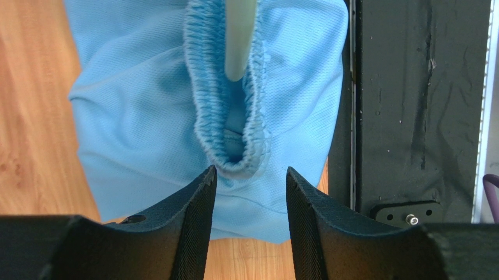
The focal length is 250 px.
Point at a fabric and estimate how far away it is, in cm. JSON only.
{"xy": [168, 121], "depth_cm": 17.6}
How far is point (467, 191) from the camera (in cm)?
25.0
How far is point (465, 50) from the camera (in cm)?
22.6
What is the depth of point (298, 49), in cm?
20.0
